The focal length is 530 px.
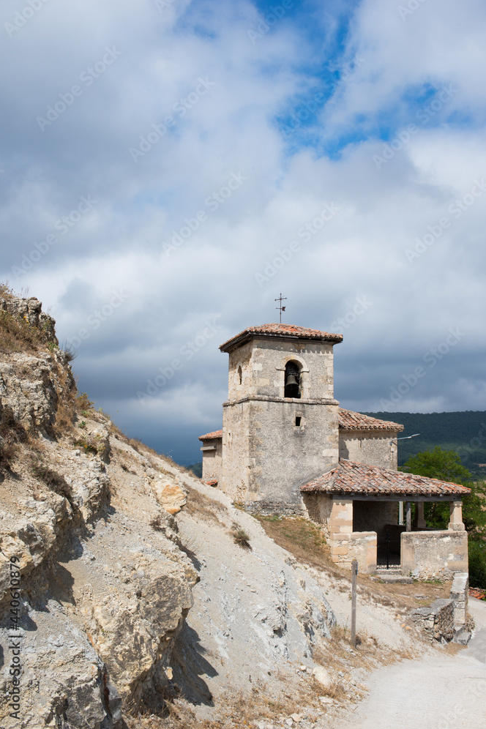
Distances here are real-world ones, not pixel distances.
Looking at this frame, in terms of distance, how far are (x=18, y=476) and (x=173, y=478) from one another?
753 cm

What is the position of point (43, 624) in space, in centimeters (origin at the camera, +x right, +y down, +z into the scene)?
(-203, 265, 541)

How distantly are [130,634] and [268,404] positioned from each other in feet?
52.8

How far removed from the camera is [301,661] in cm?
1083

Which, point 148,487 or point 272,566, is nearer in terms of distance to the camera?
point 148,487

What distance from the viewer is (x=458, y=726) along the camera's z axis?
10.0 m

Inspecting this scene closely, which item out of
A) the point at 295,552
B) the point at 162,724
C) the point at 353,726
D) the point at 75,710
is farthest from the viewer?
the point at 295,552

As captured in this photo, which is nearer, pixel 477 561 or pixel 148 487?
pixel 148 487

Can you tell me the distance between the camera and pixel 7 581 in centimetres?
503

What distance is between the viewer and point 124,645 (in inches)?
240

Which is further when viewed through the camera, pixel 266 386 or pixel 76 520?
pixel 266 386

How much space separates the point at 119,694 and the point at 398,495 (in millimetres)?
16418

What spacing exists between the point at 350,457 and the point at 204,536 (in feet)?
42.7

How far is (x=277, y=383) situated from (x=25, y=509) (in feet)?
55.2

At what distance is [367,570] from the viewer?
19.0m

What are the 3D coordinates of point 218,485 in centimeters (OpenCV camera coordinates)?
(-126, 626, 2734)

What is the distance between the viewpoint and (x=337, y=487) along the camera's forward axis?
64.5 ft

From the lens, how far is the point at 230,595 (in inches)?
437

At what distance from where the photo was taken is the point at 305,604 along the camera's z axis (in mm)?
12857

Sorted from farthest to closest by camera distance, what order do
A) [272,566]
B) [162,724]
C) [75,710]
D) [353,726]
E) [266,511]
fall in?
[266,511], [272,566], [353,726], [162,724], [75,710]

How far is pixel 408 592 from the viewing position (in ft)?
58.8

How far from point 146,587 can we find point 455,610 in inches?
556

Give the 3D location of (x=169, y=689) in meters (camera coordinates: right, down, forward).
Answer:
(-0.98, 4.32, 7.04)
